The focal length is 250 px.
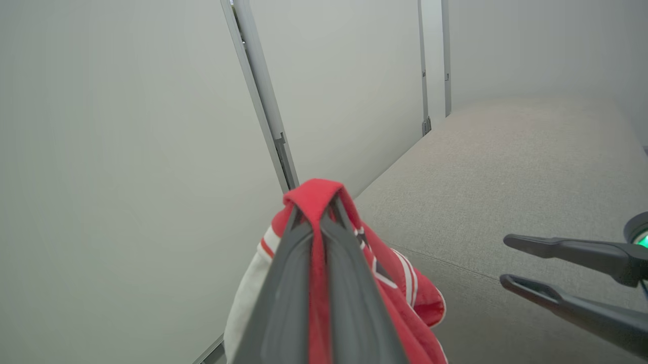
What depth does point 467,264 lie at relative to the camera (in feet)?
1.233

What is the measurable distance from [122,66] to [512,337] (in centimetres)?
77.5

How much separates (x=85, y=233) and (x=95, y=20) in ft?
1.238

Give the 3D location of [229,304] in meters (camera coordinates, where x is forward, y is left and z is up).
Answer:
(0.669, 0.263, -0.359)

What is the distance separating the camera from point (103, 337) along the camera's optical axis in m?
0.459

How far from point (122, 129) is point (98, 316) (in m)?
0.367

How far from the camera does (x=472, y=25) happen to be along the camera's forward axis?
1.097 m

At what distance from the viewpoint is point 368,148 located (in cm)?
110.5

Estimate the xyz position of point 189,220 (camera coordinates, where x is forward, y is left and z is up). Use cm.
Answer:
(56.7, 31.3, -10.7)

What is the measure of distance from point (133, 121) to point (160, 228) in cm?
22.7

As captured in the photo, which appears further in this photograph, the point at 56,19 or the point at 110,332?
the point at 110,332

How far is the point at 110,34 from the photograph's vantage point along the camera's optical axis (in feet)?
1.372

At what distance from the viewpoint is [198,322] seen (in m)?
0.608

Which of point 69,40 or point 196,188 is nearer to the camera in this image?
point 69,40

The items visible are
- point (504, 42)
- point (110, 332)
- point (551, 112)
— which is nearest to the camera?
point (110, 332)

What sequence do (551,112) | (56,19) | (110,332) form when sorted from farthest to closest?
(551,112), (110,332), (56,19)

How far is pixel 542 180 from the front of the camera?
18.31 inches

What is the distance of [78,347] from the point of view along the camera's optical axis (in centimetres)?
42.9

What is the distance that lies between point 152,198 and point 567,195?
788mm

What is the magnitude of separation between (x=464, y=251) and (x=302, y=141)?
1.833 ft

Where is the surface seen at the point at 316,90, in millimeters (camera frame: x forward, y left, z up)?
(815, 28, 278)

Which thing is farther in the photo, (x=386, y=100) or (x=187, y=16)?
(x=386, y=100)

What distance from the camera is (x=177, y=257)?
1.820ft
